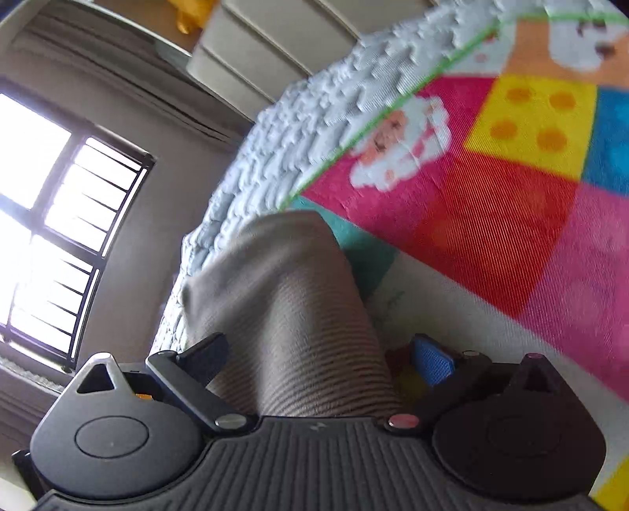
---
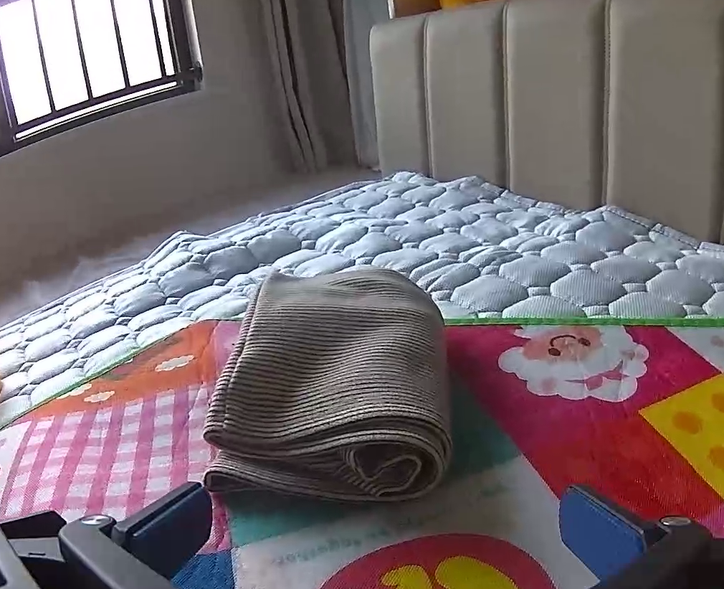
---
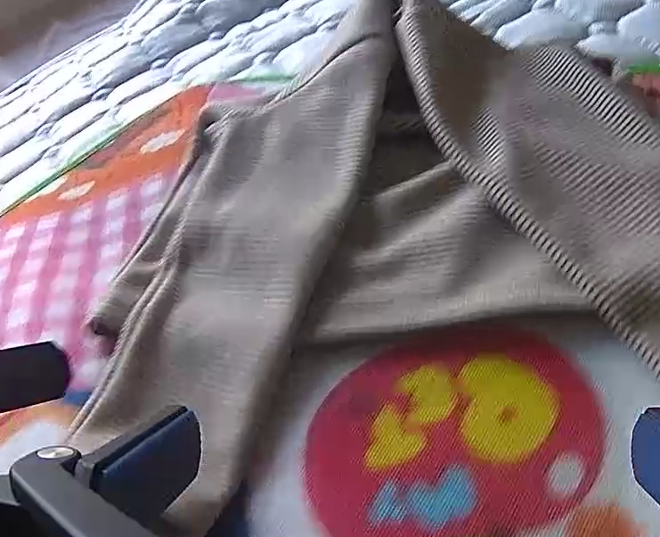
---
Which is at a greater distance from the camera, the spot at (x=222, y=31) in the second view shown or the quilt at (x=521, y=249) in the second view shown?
the spot at (x=222, y=31) in the second view shown
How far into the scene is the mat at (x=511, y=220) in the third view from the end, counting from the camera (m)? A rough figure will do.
0.14 meters
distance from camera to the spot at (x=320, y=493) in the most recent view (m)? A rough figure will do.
0.27 meters
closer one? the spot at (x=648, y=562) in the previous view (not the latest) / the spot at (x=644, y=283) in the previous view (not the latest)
the spot at (x=648, y=562) in the previous view (not the latest)
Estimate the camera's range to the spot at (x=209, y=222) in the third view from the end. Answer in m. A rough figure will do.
0.65 meters
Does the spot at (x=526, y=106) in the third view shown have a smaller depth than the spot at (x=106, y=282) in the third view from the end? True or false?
true
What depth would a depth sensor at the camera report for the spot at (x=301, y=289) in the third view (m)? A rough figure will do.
0.33 meters
